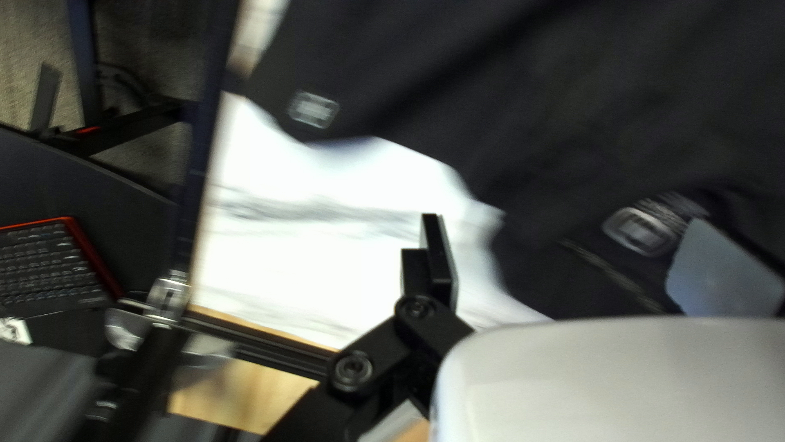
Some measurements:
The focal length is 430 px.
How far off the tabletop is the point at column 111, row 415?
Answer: 9.4 cm
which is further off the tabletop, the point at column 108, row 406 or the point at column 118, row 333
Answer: the point at column 108, row 406
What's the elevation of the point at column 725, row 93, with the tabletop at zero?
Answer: 0.0 cm
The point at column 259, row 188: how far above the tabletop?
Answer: 0.0 cm
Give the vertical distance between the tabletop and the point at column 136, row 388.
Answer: 7.0 cm
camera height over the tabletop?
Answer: 25.3 cm
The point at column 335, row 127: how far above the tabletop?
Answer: 1.8 cm
